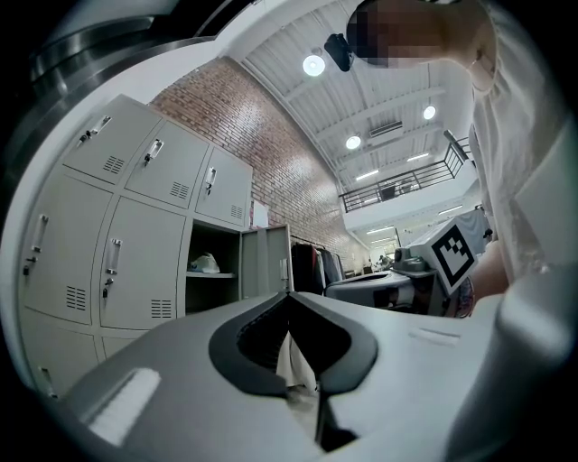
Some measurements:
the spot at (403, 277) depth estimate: 5 inches
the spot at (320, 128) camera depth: 156 inches
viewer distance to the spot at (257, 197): 58 inches
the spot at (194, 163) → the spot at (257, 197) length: 37 inches
